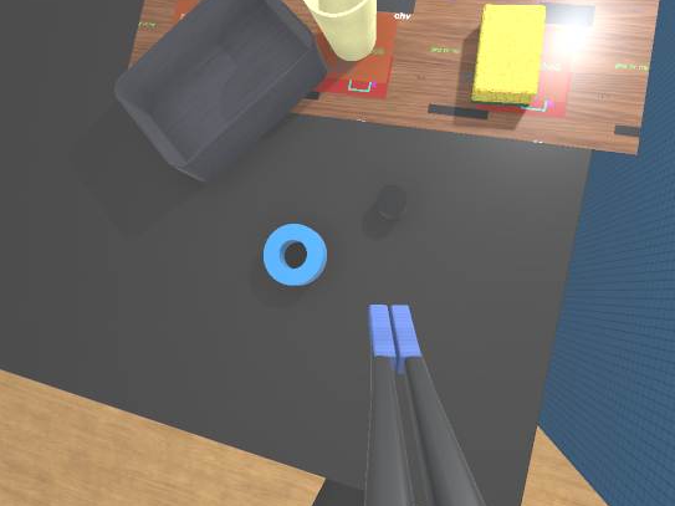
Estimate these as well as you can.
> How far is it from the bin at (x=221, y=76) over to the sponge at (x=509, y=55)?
About 13.0 in.
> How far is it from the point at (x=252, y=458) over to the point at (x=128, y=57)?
About 44.5 in.
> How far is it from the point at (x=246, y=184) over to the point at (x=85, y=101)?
About 10.1 in.
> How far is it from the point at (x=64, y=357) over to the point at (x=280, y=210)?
About 12.7 in.
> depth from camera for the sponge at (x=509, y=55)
About 15.8 in.
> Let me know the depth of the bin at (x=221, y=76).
About 19.6 in.
